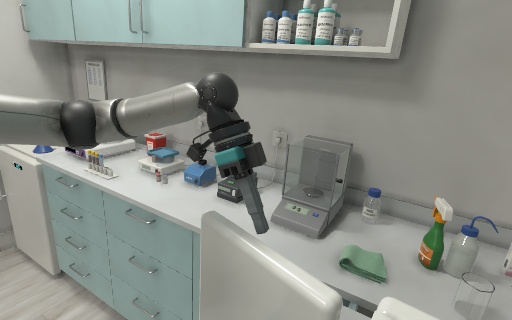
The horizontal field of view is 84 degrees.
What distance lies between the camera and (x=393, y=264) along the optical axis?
93.8 centimetres

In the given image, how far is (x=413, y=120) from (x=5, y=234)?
2863mm

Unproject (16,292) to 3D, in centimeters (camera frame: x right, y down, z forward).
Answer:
(-154.3, 85.3, 182.5)

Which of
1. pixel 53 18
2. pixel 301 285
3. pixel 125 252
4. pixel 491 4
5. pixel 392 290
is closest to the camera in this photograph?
pixel 301 285

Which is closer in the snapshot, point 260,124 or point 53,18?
point 260,124

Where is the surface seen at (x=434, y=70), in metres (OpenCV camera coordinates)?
(0.679, -0.341, 1.078)

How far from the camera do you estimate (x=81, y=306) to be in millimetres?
1759

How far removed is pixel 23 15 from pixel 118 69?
29.74 inches

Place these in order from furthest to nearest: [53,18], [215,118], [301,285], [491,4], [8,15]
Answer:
[8,15] > [53,18] > [491,4] > [215,118] > [301,285]

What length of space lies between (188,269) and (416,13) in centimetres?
135.4

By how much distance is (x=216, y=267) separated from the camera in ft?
1.598

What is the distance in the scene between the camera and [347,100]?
1266 mm

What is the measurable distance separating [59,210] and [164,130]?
78.7 cm

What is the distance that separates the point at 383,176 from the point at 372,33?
0.604 m

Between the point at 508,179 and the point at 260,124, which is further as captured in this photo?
the point at 260,124

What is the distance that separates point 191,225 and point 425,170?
0.973m

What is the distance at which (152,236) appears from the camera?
1275mm

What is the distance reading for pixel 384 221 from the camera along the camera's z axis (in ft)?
3.989

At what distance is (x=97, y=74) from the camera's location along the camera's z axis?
7.004 feet

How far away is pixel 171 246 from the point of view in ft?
4.001

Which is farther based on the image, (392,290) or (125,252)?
(125,252)

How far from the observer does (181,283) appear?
124.4 cm

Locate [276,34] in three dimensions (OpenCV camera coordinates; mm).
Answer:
(86, -529, 1193)
